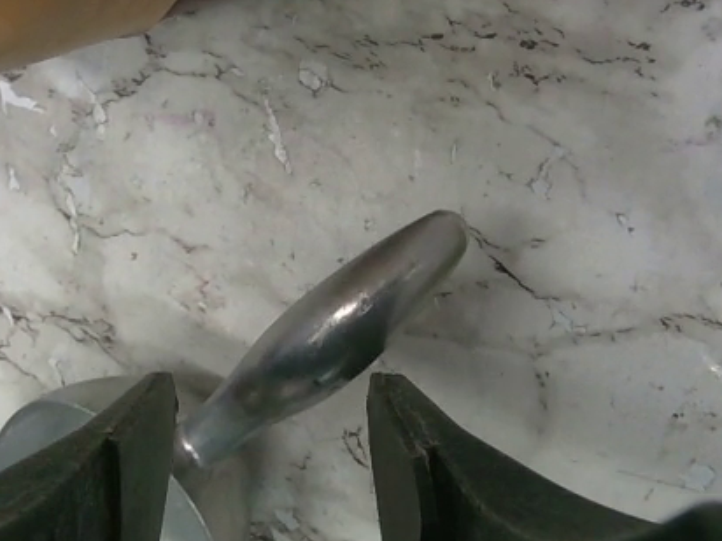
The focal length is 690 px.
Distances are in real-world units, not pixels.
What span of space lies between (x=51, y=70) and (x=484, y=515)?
0.176 metres

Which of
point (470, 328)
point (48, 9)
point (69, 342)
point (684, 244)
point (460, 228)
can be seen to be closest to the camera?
point (48, 9)

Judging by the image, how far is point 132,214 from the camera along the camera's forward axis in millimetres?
197

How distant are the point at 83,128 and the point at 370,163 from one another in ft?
0.288

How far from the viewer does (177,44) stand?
17.5 centimetres

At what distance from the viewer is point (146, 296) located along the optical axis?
0.205m

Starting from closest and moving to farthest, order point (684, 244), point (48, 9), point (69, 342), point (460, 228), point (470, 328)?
point (48, 9) → point (460, 228) → point (684, 244) → point (470, 328) → point (69, 342)

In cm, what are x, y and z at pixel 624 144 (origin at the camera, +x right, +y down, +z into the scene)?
(5.4, -2.6, 14.8)

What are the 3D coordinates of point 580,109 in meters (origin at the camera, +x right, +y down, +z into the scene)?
(0.045, -0.033, 0.148)

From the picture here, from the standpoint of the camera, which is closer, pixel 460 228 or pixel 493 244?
pixel 460 228

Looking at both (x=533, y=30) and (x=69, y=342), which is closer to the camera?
(x=533, y=30)

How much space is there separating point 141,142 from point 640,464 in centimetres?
15.3

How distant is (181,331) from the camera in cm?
20.5

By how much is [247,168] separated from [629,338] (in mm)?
101

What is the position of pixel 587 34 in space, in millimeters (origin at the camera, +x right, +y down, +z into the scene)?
(45, -47, 144)

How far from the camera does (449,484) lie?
0.087m

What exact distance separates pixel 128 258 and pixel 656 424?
5.86 inches

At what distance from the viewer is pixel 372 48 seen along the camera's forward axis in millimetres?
159

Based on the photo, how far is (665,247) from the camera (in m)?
0.151

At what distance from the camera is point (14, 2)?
94 millimetres

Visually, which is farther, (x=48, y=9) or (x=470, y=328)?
(x=470, y=328)

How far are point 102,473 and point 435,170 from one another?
0.338ft

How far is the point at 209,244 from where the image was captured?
0.191 metres
